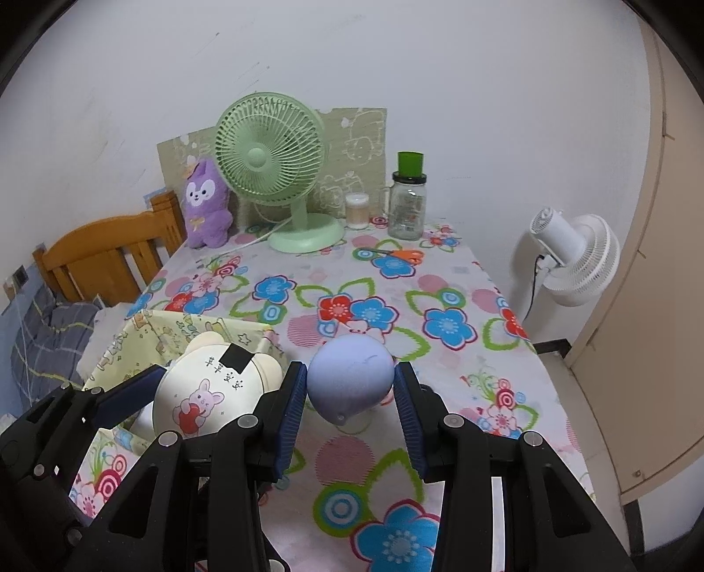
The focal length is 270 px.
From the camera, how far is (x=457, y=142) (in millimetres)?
554

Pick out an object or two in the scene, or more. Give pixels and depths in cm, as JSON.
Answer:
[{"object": "flowered tablecloth", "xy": [396, 308], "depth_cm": 40.3}]

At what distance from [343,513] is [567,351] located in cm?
146.7

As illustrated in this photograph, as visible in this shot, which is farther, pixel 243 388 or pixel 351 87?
pixel 351 87

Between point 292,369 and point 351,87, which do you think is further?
point 351,87

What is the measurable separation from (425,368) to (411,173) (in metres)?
0.378

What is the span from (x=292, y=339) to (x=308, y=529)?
0.243 metres

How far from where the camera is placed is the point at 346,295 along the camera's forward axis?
1.413ft

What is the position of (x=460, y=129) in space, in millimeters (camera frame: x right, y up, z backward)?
(274, 425, -530)

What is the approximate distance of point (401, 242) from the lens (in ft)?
1.854

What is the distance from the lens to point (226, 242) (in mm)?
607

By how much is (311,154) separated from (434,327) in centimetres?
32.9

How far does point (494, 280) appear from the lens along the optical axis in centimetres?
82.3

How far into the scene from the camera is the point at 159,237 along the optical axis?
66.3 cm

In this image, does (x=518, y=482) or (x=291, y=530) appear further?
(x=291, y=530)

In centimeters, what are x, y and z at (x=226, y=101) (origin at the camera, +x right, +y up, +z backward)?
(-29.1, 47.6, -46.5)

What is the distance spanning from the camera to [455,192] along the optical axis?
64.1 centimetres

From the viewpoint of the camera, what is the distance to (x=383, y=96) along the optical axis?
487 millimetres
